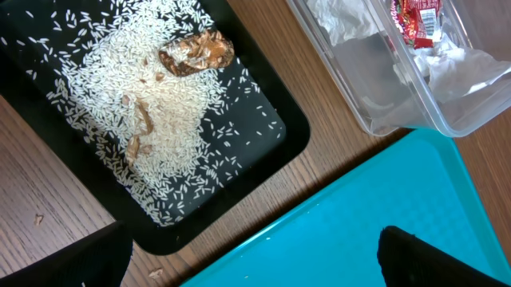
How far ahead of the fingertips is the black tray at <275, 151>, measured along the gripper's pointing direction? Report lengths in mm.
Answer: Estimated 172 mm.
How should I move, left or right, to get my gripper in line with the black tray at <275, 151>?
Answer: right
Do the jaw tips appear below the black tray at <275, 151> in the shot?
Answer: Yes.
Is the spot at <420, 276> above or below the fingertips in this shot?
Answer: In the shot, the spot at <420, 276> is below the fingertips.
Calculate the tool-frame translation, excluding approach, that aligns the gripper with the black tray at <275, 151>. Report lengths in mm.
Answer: Move 20 mm to the right and 56 mm down.
